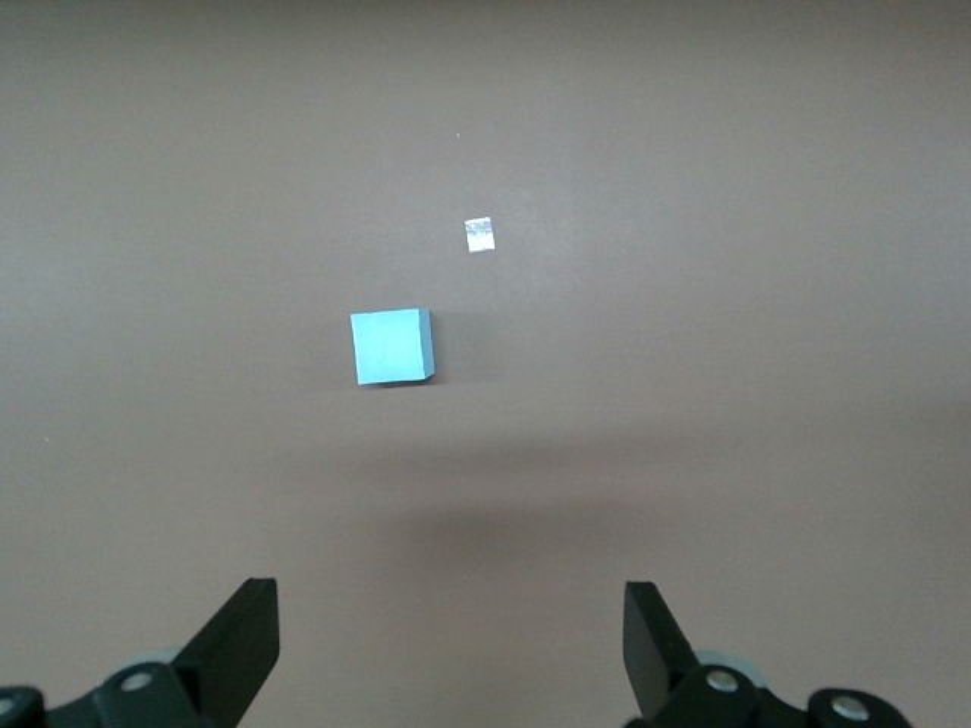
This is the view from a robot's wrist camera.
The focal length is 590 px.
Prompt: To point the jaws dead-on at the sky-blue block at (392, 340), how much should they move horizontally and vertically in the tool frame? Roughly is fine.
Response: In gripper coordinates, pointing the fingers straight at the sky-blue block at (392, 340) calls for a shift of 3in to the left and 2in up.

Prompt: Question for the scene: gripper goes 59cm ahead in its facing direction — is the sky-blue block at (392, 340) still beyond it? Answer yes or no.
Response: no

